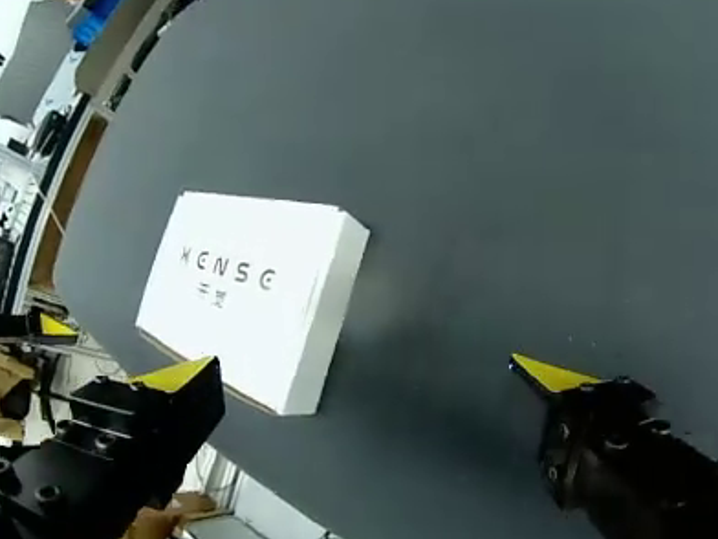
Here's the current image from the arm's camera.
Input: How far from the spot at pixel [625, 345] is the spot at pixel [253, 145]? (Unit: cm) No need to be exact.
Output: 37
Input: How far from the spot at pixel [198, 74] is the spot at pixel [488, 391]? (Unit: cm) No need to be exact.
Output: 57
Input: How far from the spot at pixel [482, 162] is the spot at pixel [402, 143]? (Unit: cm) No need to be exact.
Output: 7
Input: distance camera the spot at pixel [253, 145]
(Unit: cm) No need to be exact.
Output: 38
Input: So how much further back is the spot at pixel [198, 74] than the spot at pixel [488, 391], then? (Unit: cm) No need to be exact.
Output: 29
Input: What's the depth to the spot at pixel [392, 497]? (Unit: cm) No need to be exact.
Output: 22
Input: Give me the depth of the spot at pixel [402, 143]. (Unit: cm) No need to be exact.
Output: 29
